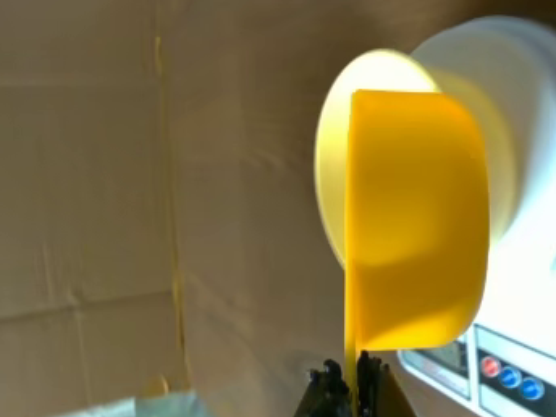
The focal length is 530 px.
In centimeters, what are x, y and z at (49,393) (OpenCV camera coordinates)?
(-40.1, 32.9, 96.9)

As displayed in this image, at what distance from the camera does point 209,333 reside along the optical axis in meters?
0.875

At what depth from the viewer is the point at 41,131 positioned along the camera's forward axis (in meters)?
0.914

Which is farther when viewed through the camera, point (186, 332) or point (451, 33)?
point (186, 332)

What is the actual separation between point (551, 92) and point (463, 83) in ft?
0.143

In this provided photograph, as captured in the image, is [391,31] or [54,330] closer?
[391,31]

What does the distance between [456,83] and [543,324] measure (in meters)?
0.122

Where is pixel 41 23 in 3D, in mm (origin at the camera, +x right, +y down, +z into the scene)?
(-376, -297, 897)

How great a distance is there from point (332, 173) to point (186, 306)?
753 mm

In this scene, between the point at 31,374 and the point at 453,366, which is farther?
the point at 31,374

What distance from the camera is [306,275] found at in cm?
52.1

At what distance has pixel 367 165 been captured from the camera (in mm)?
107

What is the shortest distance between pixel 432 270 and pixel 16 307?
961 millimetres

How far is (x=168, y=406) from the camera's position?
3.529 feet

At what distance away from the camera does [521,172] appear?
223 mm

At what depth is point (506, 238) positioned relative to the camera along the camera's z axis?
0.236 metres

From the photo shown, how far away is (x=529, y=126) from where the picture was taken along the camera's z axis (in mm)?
217

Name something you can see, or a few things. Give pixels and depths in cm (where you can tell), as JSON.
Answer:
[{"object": "scoop", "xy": [416, 217], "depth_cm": 10.5}, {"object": "bowl", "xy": [341, 126]}]
